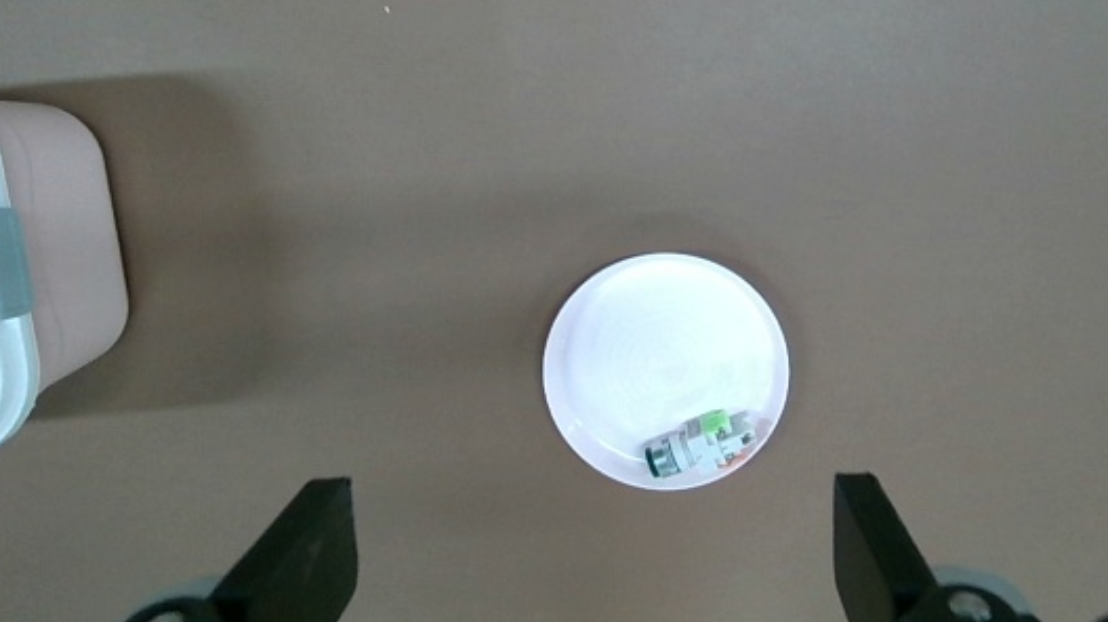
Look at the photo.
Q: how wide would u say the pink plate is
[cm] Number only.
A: 18.6
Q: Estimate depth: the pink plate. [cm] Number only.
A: 62.1
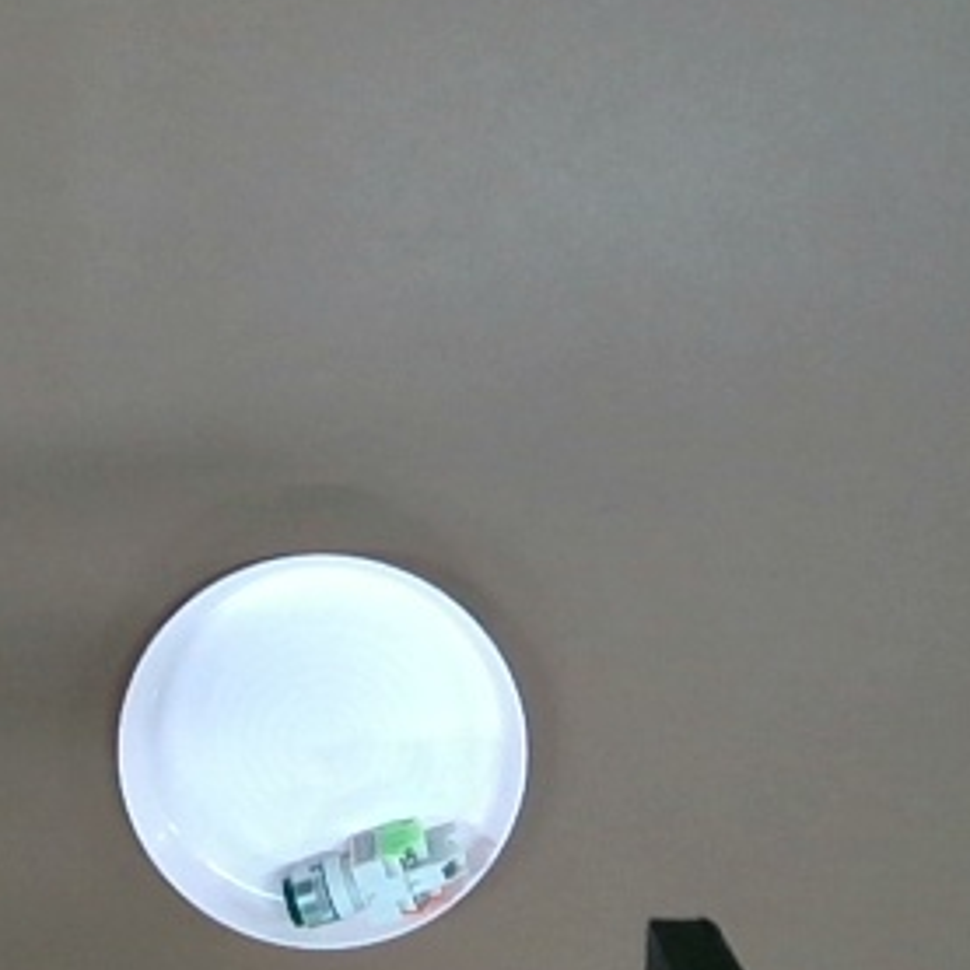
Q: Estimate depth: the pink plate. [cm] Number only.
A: 62.0
